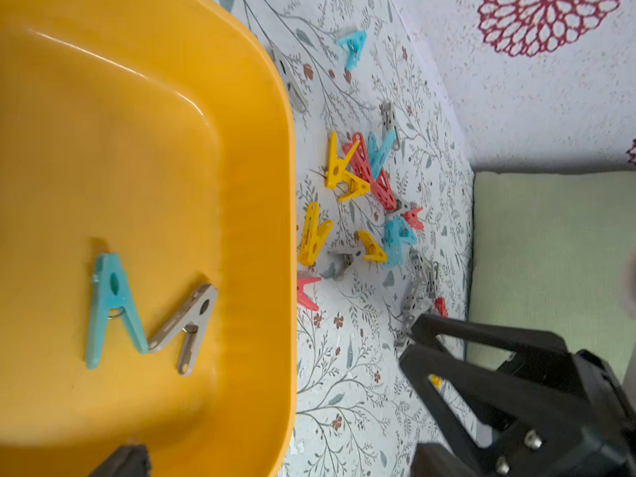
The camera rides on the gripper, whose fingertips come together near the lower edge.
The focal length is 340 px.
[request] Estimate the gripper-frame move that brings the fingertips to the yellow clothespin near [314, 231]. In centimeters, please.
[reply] Right by 2.4 centimeters; down by 2.4 centimeters; forward by 23.4 centimeters.
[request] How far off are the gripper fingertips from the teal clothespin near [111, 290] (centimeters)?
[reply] 13.5 centimeters.
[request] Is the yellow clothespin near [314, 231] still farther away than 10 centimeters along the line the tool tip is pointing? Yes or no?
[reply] Yes.
